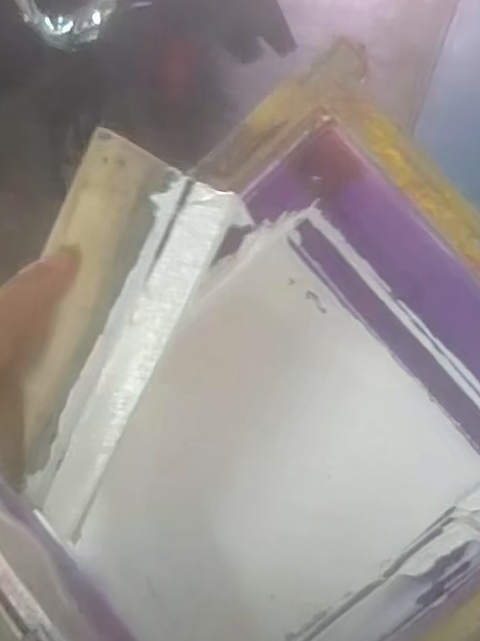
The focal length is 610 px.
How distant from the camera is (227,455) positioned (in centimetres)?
48.1

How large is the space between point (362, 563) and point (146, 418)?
0.200 m

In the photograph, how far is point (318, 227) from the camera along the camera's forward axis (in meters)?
0.468

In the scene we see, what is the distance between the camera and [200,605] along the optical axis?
48.8cm

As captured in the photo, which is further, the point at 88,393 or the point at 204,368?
the point at 204,368

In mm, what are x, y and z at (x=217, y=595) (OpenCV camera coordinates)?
(-16, 216, 483)

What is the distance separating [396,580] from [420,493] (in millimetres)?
67

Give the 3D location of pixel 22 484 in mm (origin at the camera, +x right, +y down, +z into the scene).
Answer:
(-140, 110, 432)

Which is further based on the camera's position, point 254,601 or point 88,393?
point 254,601

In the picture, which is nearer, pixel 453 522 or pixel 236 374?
pixel 453 522

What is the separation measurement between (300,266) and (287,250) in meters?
0.016

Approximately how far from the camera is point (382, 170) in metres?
0.434

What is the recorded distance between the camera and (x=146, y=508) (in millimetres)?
500

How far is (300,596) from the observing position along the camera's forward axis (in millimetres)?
456

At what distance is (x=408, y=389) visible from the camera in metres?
0.435

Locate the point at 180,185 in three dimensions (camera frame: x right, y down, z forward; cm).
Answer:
(-3.3, -8.2, 38.3)

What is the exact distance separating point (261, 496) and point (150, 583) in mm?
117

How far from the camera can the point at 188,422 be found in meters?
0.486

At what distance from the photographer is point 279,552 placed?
46.6 cm

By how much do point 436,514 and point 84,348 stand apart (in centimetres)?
27.0

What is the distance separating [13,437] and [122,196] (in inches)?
7.19
